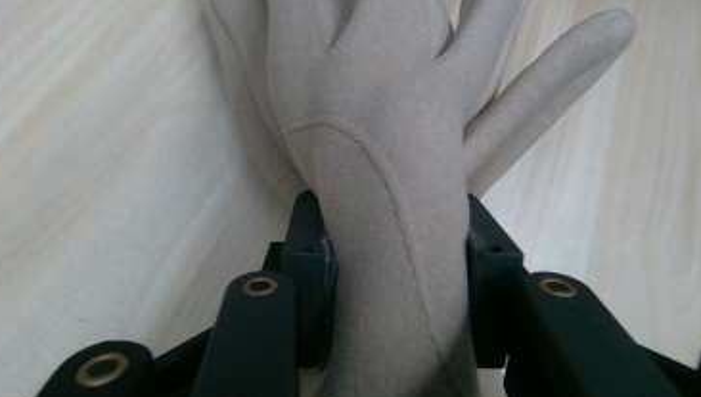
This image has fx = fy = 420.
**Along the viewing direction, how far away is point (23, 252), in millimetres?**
114 mm

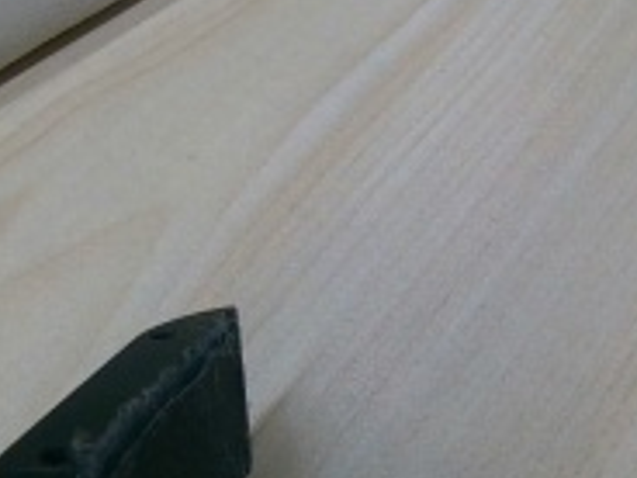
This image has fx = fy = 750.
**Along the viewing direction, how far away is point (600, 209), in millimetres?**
119 mm

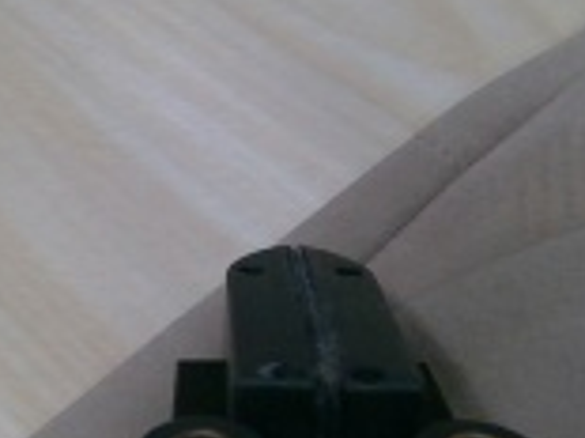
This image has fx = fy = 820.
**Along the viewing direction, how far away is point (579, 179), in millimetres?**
119 mm

